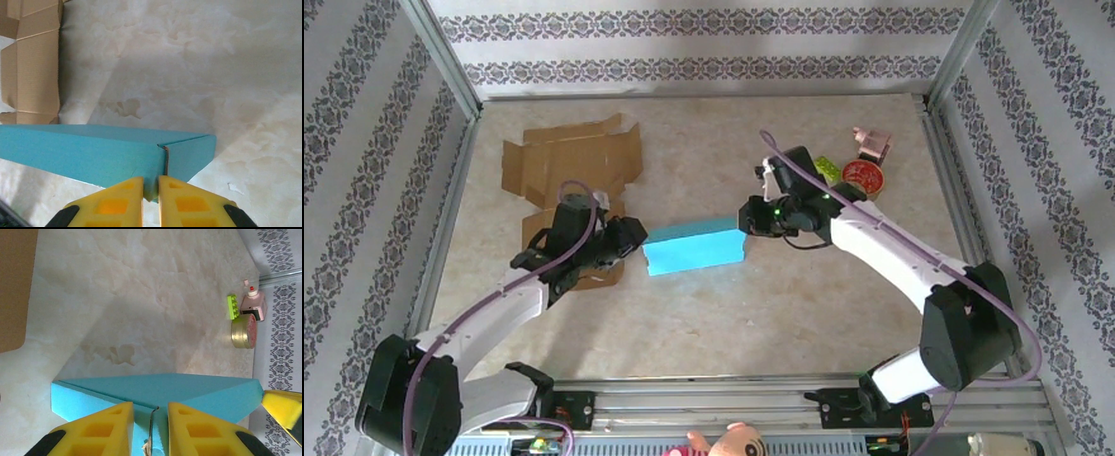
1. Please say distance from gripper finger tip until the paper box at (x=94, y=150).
It's 4.3 cm.
